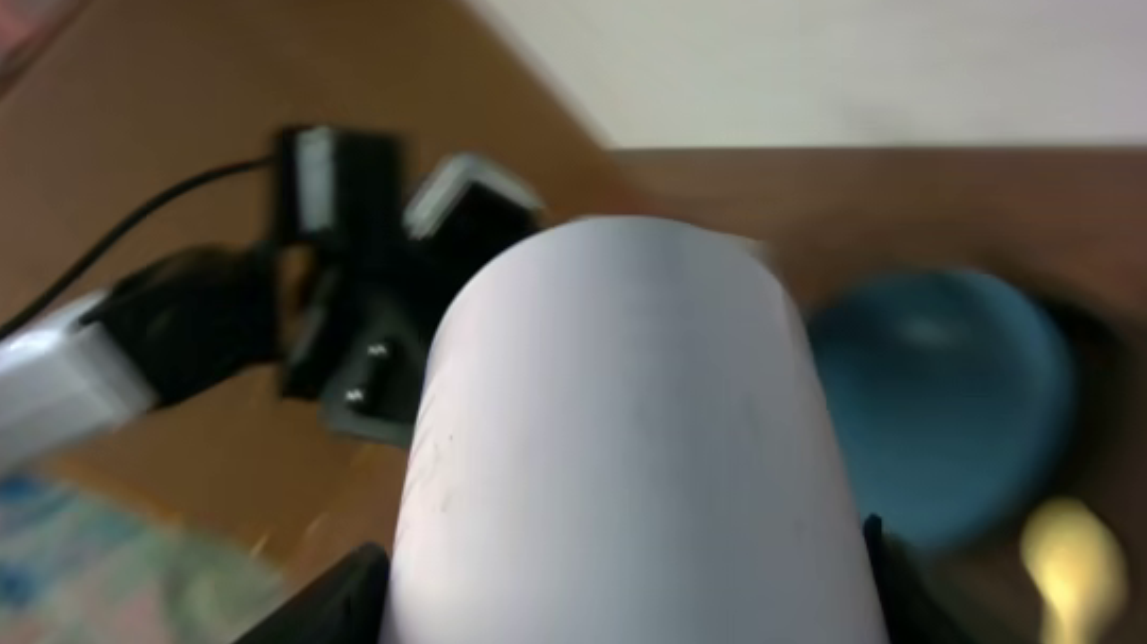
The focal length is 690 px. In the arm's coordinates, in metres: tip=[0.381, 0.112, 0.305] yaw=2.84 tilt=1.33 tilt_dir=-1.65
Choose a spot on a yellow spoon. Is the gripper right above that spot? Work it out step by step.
Yellow spoon: pixel (1073, 553)
Where the gripper would land: (614, 600)
Offset right in the image: about 0.027 m
Offset up in the image: about 0.130 m
Image right, in the arm's axes = (cos(yaw), sin(yaw)) = (cos(2.84), sin(2.84)) = (-0.955, 0.297)
Image up, in the arm's axes = (-sin(yaw), cos(yaw)) = (-0.297, -0.955)
Move = offset right * image right + offset up * image up = 0.027 * (-0.955, 0.297) + 0.130 * (-0.297, -0.955) = (-0.064, -0.116) m
Goal = tip + move = (0.381, 0.112) + (-0.064, -0.116) = (0.317, -0.004) m
Distance to move = sqrt((-0.064)^2 + (-0.116)^2) = 0.132 m
Lined up (within 0.02 m)? 0.132 >= 0.02, so no
